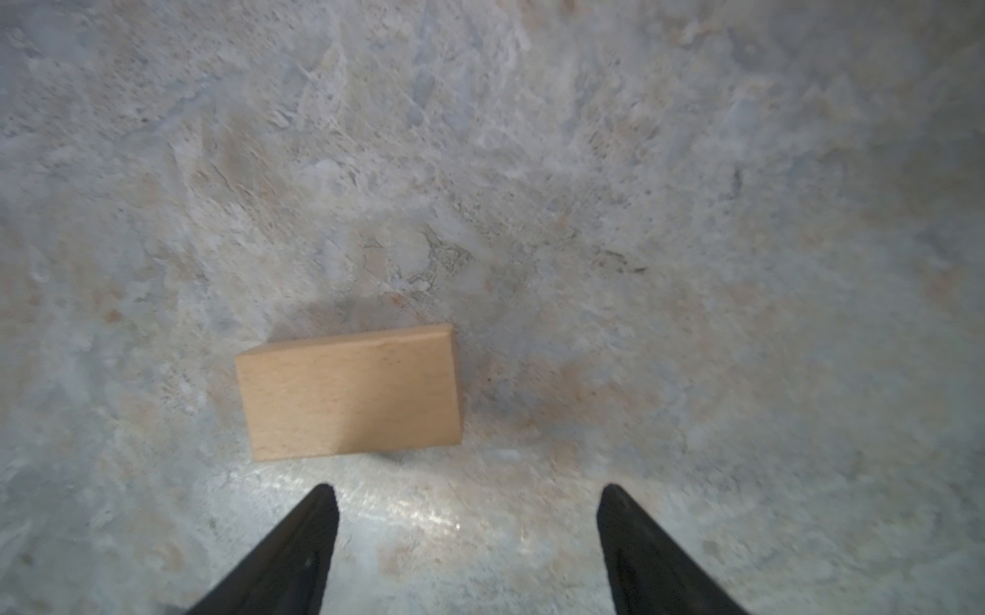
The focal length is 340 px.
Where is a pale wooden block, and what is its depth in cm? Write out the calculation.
Pixel: (347, 393)
Endpoints: (243, 404), (457, 383)
Apparent span = √((457 - 243)² + (404 - 383)²) = 215 px
Real span ≈ 6.0 cm
Distance = focal length · real span / apparent span = 340 · 6.0 / 215 = 9.5 cm
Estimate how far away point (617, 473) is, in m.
0.11
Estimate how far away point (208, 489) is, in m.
0.12
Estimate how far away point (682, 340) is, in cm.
10.2
